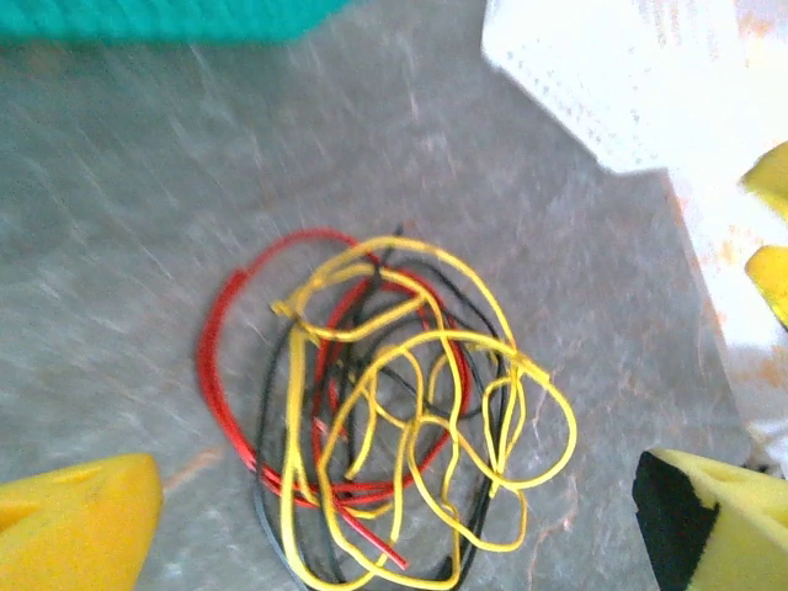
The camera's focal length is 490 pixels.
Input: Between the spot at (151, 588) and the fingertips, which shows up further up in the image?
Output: The fingertips.
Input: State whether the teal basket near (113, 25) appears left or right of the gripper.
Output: Left.
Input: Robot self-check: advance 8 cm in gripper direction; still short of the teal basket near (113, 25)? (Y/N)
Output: Y.
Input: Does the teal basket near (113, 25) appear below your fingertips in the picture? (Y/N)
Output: N.
